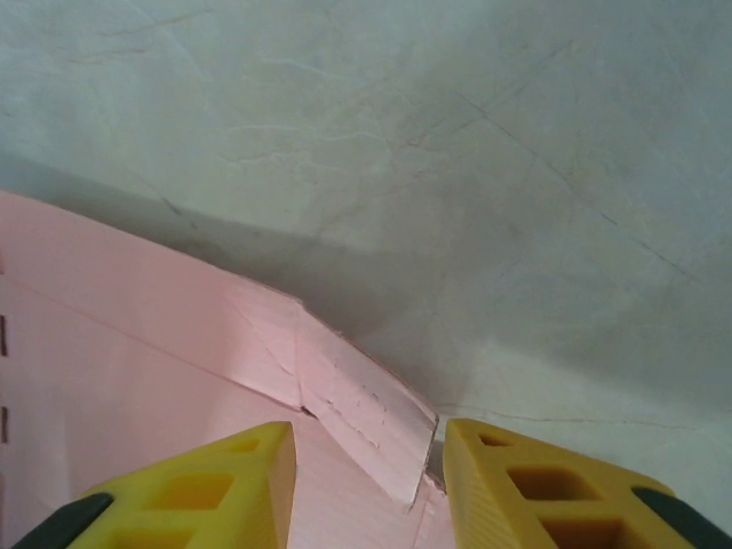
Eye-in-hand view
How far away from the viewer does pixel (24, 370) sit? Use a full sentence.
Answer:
The range from the camera to pixel (24, 370) is 19.2 cm.
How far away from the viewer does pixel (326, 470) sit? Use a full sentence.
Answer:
The range from the camera to pixel (326, 470) is 13.8 cm.
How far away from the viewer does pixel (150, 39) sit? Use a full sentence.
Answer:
The range from the camera to pixel (150, 39) is 14.4 cm.
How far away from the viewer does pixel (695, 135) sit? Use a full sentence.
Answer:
The range from the camera to pixel (695, 135) is 9.3 cm.
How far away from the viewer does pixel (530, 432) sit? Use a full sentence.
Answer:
The range from the camera to pixel (530, 432) is 11.4 cm.
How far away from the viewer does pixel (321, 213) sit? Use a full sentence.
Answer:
The range from the camera to pixel (321, 213) is 12.9 cm.
